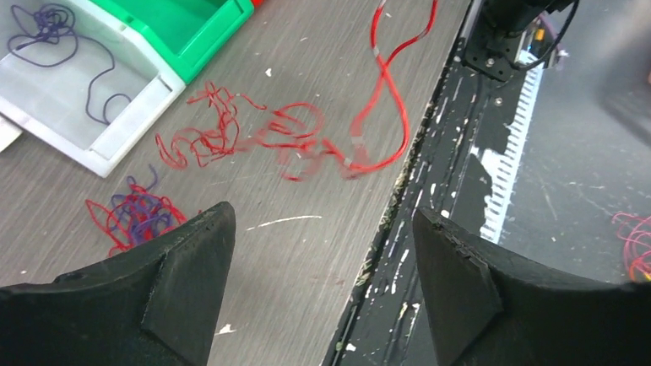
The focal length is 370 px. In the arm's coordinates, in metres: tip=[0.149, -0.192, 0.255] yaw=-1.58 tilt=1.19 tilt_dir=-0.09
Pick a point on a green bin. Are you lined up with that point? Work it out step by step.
Green bin: at (180, 1)
Spot straight below the gripper: (281, 253)
Offset right in the picture ~ -0.131 m
Offset up in the picture ~ 0.286 m
Picture right, in the arm's axes = (cos(yaw), sin(yaw)) = (cos(-1.58), sin(-1.58)) = (-0.009, -1.000)
Picture up, in the arm's axes = (-sin(yaw), cos(yaw)) = (1.000, -0.009)
Move = offset right * picture right + offset up * picture up = -0.131 * (-0.009, -1.000) + 0.286 * (1.000, -0.009) = (0.287, 0.128) m
New position = tip + move = (0.149, -0.192) + (0.287, 0.128) = (0.436, -0.064) m
Distance to move = sqrt(0.287**2 + 0.128**2) = 0.314 m
Lined up (within 0.02 m)? 0.314 >= 0.02, so no
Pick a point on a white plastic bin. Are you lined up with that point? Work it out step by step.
White plastic bin: at (36, 94)
Spot straight below the gripper: (281, 253)
Offset right in the picture ~ -0.253 m
Offset up in the picture ~ 0.153 m
Picture right, in the arm's axes = (cos(yaw), sin(yaw)) = (cos(-1.58), sin(-1.58)) = (-0.009, -1.000)
Picture up, in the arm's axes = (-sin(yaw), cos(yaw)) = (1.000, -0.009)
Move = offset right * picture right + offset up * picture up = -0.253 * (-0.009, -1.000) + 0.153 * (1.000, -0.009) = (0.155, 0.252) m
New position = tip + move = (0.149, -0.192) + (0.155, 0.252) = (0.304, 0.060) m
Distance to move = sqrt(0.155**2 + 0.252**2) = 0.296 m
Lined up (within 0.02 m)? 0.296 >= 0.02, so no
